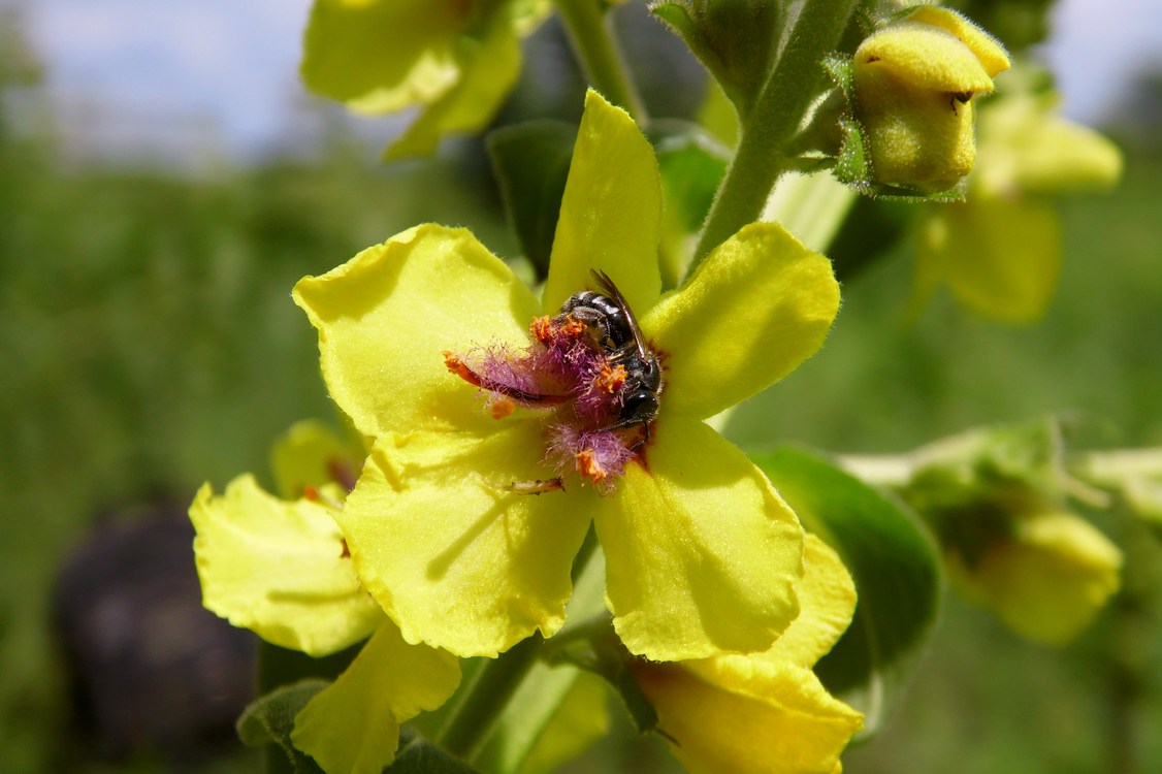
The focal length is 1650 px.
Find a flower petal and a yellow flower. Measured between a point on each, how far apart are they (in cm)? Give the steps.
Flower petal: at (464, 538), depth ≈ 8.4 cm
Yellow flower: at (485, 463), depth ≈ 8.7 cm
Offset across the image ≈ 0.4 cm
Depth offset = 8.7 - 8.4 = 0.3 cm
Straight-line distance = √(offset across the image² + depth offset²) = √(0.4² + 0.3²) = 0.5 cm
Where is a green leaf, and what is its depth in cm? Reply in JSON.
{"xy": [875, 573], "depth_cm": 11.2}
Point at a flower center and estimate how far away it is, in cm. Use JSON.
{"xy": [577, 384], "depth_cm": 8.9}
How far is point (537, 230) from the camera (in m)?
0.109
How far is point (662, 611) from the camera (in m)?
0.081
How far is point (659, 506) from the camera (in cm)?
8.3
